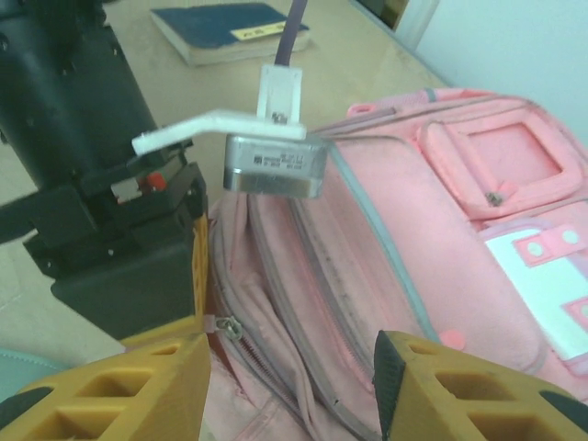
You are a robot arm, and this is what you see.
Work out how far pixel [472, 65] is from pixel [346, 285]. (in centimeters)
~52 centimetres.

Please give distance of pixel [565, 82] from pixel [48, 218]. (in centimeters)
~60 centimetres.

When you look at this picture and think about how far things are from the camera, which would you say is nearer, pixel [79, 425] or pixel [565, 82]?
Pixel [79, 425].

From pixel [79, 425], how far is pixel [181, 382] in centimeters?
~2 centimetres.

What is the distance between the camera and pixel [77, 149] in centimeters?
~13 centimetres.

How far does the camera sit from pixel [48, 218] in centimeters?
~12 centimetres.

Compute the depth of pixel [346, 285] in camera coordinates. (in centimeters)
~24 centimetres.

